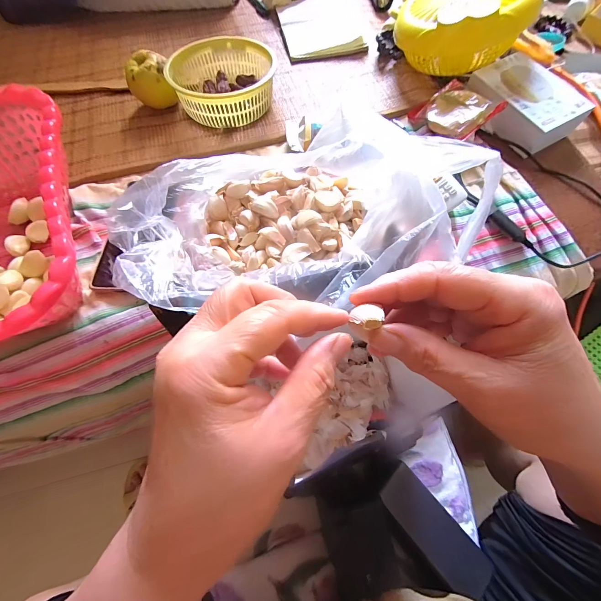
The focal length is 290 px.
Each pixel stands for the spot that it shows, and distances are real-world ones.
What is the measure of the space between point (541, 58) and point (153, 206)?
688mm

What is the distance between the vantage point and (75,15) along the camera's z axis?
604 mm

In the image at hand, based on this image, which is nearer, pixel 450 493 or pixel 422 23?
pixel 450 493

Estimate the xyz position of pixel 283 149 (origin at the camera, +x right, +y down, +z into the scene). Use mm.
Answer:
(-23, -211, 410)

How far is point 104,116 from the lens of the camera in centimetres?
45.4

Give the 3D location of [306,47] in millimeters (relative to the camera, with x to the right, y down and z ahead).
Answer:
(10, -439, 509)

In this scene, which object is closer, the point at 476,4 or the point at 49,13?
the point at 476,4

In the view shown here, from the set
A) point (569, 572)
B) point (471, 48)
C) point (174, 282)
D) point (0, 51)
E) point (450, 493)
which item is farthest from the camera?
point (0, 51)

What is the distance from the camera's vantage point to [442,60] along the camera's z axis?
0.42 metres

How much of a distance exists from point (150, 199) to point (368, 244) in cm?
20.5

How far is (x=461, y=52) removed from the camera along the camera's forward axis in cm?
40.3

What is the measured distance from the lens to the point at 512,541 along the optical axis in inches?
12.03

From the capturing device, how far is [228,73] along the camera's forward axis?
463 mm

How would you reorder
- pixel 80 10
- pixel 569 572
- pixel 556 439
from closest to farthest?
pixel 556 439 < pixel 569 572 < pixel 80 10

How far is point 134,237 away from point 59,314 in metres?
0.10

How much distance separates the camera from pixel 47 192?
0.901 feet

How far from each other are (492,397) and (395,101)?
0.47m

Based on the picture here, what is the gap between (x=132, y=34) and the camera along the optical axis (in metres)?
0.56

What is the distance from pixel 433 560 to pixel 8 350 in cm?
47.0

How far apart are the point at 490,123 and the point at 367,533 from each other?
0.53m

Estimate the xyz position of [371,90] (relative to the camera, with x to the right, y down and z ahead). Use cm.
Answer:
(11.1, -32.9, 46.0)

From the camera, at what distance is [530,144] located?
38.6 cm

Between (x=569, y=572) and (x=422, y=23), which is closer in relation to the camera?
(x=569, y=572)
